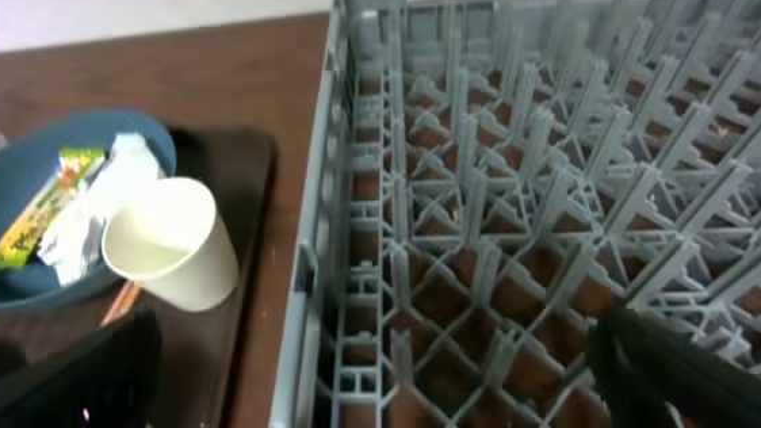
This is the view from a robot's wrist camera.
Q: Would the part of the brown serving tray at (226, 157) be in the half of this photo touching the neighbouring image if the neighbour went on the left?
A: yes
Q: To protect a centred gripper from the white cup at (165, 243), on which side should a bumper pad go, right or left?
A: left
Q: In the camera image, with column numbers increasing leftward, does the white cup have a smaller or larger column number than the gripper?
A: larger
